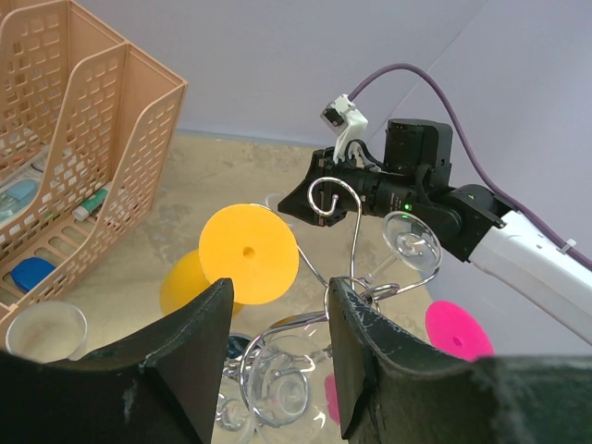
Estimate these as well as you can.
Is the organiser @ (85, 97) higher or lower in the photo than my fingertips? Higher.
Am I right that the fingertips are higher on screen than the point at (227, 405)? Yes.
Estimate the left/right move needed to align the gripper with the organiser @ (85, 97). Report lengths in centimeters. 23.5 cm to the left.
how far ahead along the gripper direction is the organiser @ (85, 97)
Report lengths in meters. About 0.301 m.
